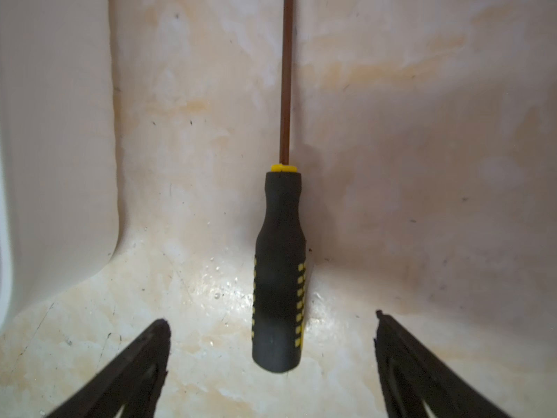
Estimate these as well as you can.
From the camera, how far is the spot at (48, 30)?
(a) 4.9 cm
(b) 9.9 cm
Answer: b
Kindly provide the distance between the spot at (436, 147) and the spot at (154, 64).
(a) 4.3 cm
(b) 8.2 cm
(c) 15.7 cm
(d) 2.3 cm
Answer: c
Check whether the distance from the camera to the spot at (119, 139) is below 7 cm.
(a) No
(b) Yes
Answer: a
How far is the spot at (154, 64) from me, looking through this camera?
(a) 13.4 cm
(b) 8.9 cm
Answer: a
How far does the spot at (48, 30) sit from the spot at (190, 205)?
(a) 9.8 cm
(b) 5.9 cm
(c) 16.5 cm
Answer: a
